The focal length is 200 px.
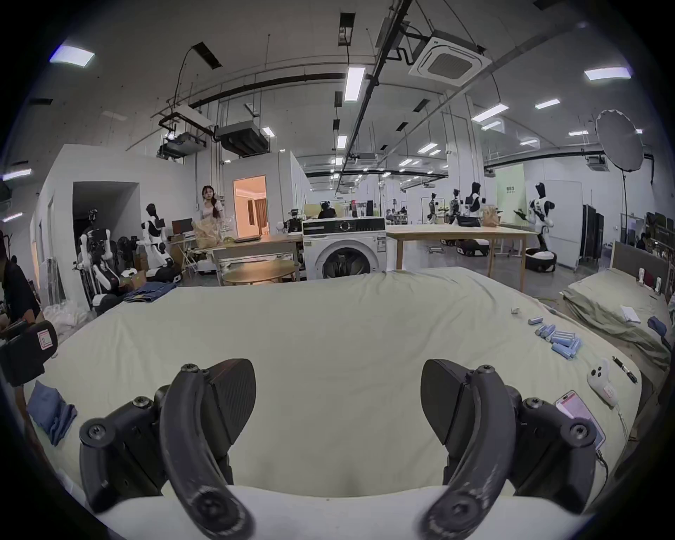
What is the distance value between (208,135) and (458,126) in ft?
25.812

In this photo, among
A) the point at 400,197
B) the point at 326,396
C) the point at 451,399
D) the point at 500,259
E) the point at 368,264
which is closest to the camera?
the point at 451,399

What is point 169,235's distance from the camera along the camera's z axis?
3.987 meters

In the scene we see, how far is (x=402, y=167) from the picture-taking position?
7.365 m

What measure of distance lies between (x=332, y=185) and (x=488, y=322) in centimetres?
796.7

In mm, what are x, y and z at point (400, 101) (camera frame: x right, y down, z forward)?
(2346, -6228, 5414)

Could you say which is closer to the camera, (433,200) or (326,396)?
(326,396)

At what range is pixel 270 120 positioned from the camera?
6.238m

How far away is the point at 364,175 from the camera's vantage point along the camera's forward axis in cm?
740.8

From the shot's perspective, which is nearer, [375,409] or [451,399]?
[451,399]

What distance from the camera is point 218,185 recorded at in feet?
17.281

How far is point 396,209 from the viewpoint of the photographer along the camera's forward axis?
24.259 ft

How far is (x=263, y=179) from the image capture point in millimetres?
5801

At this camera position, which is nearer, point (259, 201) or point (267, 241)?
point (267, 241)

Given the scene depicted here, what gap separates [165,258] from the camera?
2.743 meters

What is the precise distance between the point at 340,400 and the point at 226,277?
1707 mm

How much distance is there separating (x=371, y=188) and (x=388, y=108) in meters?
3.504

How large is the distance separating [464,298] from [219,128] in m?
6.101

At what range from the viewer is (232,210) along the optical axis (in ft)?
18.968

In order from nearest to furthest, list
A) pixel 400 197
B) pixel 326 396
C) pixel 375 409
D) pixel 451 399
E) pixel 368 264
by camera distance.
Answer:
pixel 451 399, pixel 375 409, pixel 326 396, pixel 368 264, pixel 400 197

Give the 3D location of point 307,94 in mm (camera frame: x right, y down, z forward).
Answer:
(-996, -5826, 4921)

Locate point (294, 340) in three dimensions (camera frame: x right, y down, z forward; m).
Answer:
(-0.111, 0.180, 0.483)

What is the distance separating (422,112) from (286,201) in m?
6.733
